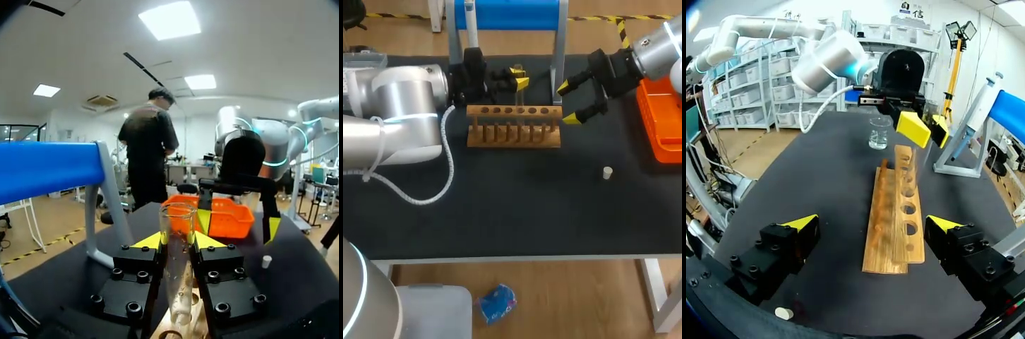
What distance separates the rack at (894,219) from the camera? (Unit: cm) Return JSON. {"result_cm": 17.4}
Determine the distance from pixel (958,85) to the rack at (894,219). (Unit: cm) Return JSON. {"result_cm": 250.8}
At what distance from the camera does pixel (836,282) appear? (Unit: cm) Return JSON. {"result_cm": 17.5}
Looking at this photo, what's the depth of pixel (821,269)? (Unit: cm) Return JSON. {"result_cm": 19.0}
How far is pixel (882,245) from me, looking through this camera? (Unit: cm) Return JSON. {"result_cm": 21.1}
